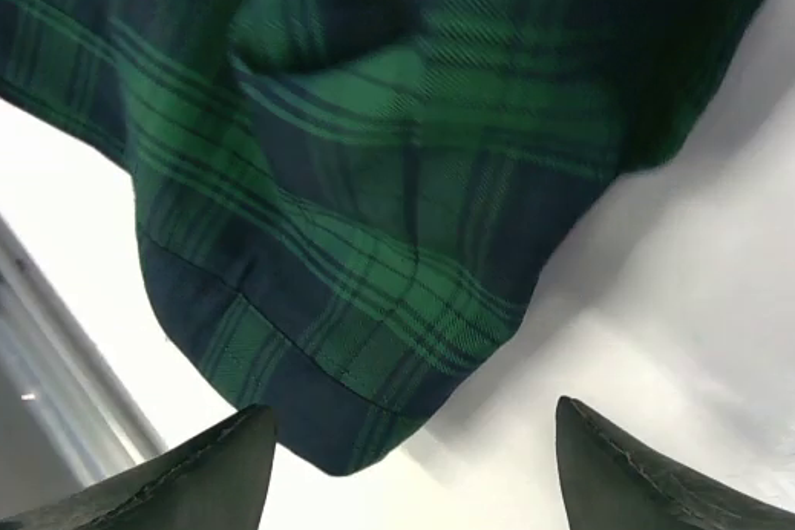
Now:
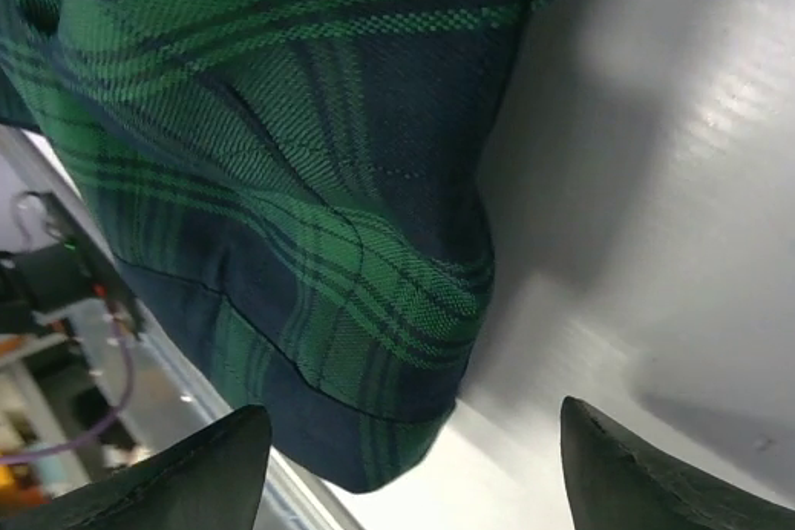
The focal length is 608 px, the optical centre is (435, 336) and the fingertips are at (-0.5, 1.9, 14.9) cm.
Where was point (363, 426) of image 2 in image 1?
[370, 416]
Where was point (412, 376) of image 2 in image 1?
[433, 379]
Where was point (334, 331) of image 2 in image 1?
[368, 338]
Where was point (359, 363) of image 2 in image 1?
[389, 364]
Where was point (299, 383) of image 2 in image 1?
[316, 375]
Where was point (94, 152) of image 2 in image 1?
[178, 149]
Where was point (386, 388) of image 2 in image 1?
[408, 387]
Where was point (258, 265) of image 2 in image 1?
[285, 275]
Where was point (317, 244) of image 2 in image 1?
[367, 270]
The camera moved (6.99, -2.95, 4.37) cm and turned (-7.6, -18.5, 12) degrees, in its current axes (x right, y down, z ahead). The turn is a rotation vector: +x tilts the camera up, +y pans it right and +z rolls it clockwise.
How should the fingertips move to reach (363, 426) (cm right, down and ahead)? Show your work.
Match in image 1: (370, 416)
Lens distortion: small
Without the rotation = (370, 416) rotated by (7.6, 18.5, -12) degrees = (577, 327)
Parallax in x = 577 − 363 = 214 px
Pixels from centre = 577 − 435 = 142 px
Depth = (focal length × move right − pixels from centre × move ahead) / parallax = (608 × 6.99 − 142 × 4.37) / 214 = (4249.92 − 620.54) / 214 = 3629.38 / 214 = 17.0 cm
Right of the camera = (x − centre x) × depth / focal length = (363 − 435) × 17.0 / 608 = -2.0 cm
Down from the camera = (y − centre y) × depth / focal length = (426 − 336) × 17.0 / 608 = 2.5 cm
Offset = (right, down, depth) − fingertips = (-2.0, 2.5, 17.0) − (-0.5, 1.9, 14.9) = (-1.5, 0.6, 2.1) cm
Between the fingers? no
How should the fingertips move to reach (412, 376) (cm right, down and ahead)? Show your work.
Match in image 1: (433, 379)
Lens distortion: small
Without the rotation = (433, 379) rotated by (7.6, 18.5, -12) degrees = (636, 276)
Parallax in x = 636 − 412 = 224 px
Pixels from centre = 636 − 435 = 201 px
Depth = (focal length × move right − pixels from centre × move ahead) / parallax = (608 × 6.99 − 201 × 4.37) / 224 = (4249.92 − 878.37) / 224 = 3371.55 / 224 = 15.1 cm
Right of the camera = (x − centre x) × depth / focal length = (412 − 435) × 15.1 / 608 = -0.6 cm
Down from the camera = (y − centre y) × depth / focal length = (376 − 336) × 15.1 / 608 = 1.0 cm
Offset = (right, down, depth) − fingertips = (-0.6, 1.0, 15.1) − (-0.5, 1.9, 14.9) = (-0.1, -0.9, 0.2) cm
Between the fingers? maybe
